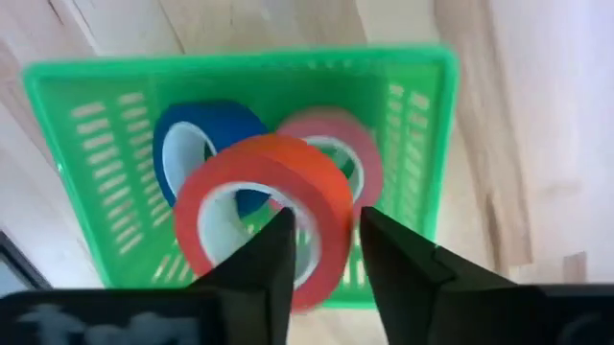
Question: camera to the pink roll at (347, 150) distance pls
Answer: Approximately 5.8 in

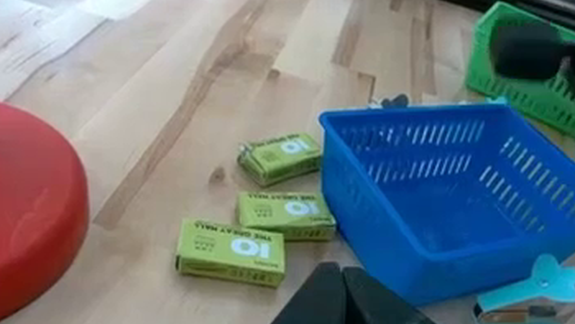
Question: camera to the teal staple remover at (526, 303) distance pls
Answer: Approximately 12.2 in

